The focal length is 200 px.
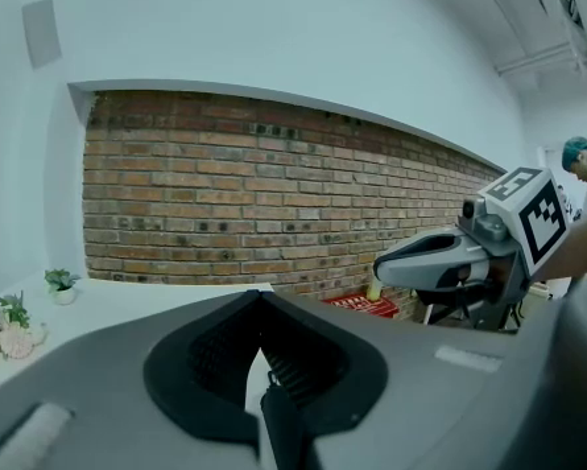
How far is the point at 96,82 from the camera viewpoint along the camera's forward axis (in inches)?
12.98

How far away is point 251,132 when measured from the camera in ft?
2.333

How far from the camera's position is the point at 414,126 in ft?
2.946

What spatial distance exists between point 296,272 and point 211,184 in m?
0.542

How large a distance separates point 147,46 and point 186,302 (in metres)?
0.830

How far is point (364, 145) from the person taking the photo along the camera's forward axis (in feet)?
3.104

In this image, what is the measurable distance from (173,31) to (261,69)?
14.01 inches

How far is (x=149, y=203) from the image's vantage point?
61.9 centimetres

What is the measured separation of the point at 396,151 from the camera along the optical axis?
1.046 metres

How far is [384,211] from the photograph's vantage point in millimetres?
1082

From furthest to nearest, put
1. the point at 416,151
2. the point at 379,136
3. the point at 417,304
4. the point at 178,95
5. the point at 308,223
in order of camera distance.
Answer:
the point at 417,304 > the point at 416,151 > the point at 379,136 > the point at 308,223 > the point at 178,95

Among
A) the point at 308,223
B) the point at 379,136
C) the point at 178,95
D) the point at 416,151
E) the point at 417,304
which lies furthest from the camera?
the point at 417,304

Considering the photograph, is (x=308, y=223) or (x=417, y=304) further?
(x=417, y=304)

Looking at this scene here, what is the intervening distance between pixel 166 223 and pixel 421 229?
1.459 metres

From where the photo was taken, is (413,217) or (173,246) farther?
(413,217)

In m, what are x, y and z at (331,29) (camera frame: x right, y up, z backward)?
(0.217, 0.887, -0.602)

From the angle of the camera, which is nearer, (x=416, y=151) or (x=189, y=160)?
(x=189, y=160)

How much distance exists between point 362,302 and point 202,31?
1361 millimetres

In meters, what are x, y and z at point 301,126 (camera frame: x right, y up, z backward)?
(0.047, 0.473, -0.789)

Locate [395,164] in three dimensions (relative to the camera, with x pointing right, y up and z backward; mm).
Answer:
(595, 381, -1057)

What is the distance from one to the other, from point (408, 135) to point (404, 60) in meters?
0.445

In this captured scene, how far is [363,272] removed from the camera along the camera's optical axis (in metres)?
1.104

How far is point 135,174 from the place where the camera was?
571 millimetres
